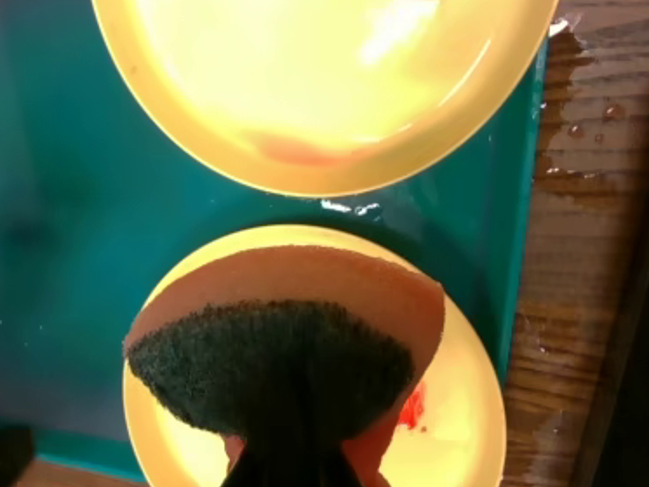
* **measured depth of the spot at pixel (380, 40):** 9.4 in.
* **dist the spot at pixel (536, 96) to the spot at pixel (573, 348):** 4.5 in.
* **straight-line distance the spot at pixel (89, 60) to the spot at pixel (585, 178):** 9.3 in.
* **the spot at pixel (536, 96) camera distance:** 8.9 in.
